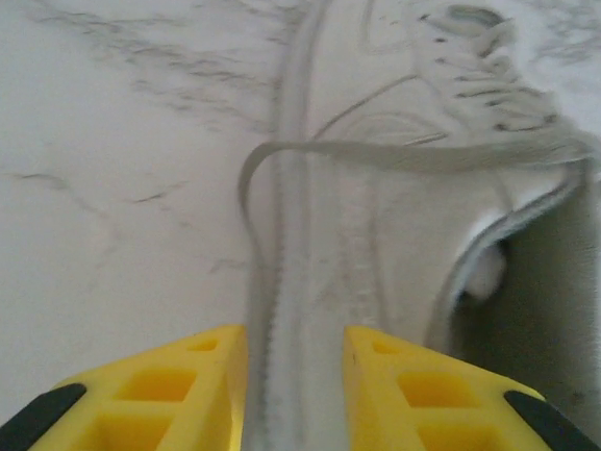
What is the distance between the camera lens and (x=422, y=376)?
7.2 centimetres

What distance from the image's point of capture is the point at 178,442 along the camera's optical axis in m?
0.053

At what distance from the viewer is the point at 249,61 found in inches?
8.19

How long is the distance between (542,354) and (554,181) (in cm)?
4.8

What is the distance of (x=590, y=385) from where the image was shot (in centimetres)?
10.4

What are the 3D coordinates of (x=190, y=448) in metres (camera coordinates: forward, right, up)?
(0.052, -0.014, -0.029)

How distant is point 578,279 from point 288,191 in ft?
0.383

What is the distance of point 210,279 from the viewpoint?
0.557 ft

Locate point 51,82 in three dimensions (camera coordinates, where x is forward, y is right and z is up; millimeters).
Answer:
(169, -106, 61)

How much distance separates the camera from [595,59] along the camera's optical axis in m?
0.329

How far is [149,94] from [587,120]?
1.002 ft

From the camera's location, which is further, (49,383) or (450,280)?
(49,383)

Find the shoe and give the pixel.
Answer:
(378, 180)

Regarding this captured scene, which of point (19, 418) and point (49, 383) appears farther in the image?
point (49, 383)

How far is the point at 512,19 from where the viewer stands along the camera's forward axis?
0.304 metres

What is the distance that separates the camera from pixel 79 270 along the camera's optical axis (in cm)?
15.3

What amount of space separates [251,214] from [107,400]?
5.03 inches

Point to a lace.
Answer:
[408,156]

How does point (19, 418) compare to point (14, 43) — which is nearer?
point (19, 418)
